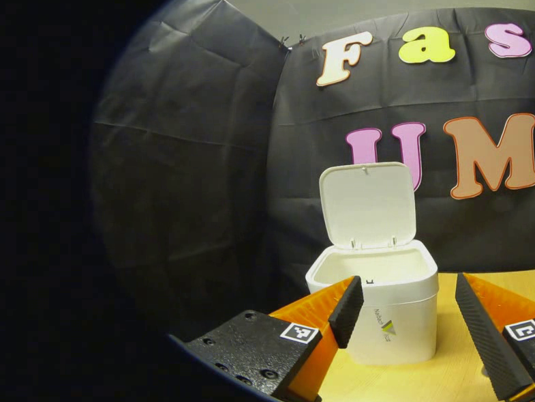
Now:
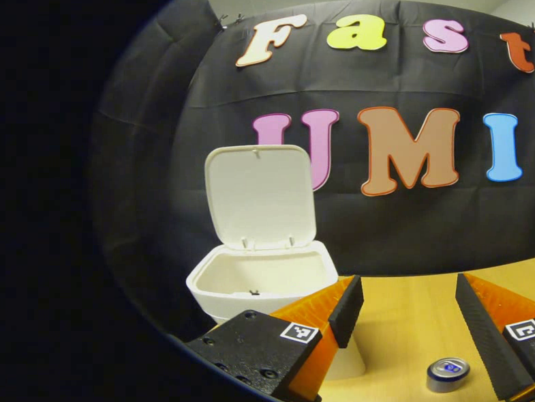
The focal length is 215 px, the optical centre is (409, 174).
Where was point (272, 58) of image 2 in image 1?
[351, 76]
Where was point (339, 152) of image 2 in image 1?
[429, 161]
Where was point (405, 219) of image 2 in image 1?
[493, 219]
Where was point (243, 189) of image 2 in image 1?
[353, 199]
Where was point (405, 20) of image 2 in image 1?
[465, 29]
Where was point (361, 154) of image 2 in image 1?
[449, 162]
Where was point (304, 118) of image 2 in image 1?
[393, 131]
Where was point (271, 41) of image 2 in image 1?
[345, 60]
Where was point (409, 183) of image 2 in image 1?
[494, 186]
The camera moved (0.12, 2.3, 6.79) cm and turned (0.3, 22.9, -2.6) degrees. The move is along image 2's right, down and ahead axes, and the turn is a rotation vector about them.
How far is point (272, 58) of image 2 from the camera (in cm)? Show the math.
Match in image 1: (351, 76)
Lens distortion: too large to triangulate
Depth by eye: about 57.3 cm
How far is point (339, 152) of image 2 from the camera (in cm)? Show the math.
Match in image 1: (429, 161)
Lens distortion: small
Without the rotation = (429, 161) rotated by (-0.3, -22.9, 2.6) degrees = (341, 161)
Shift in y = 161 - 152 = 9 px, too small to triangulate
Depth by eye: about 62.9 cm
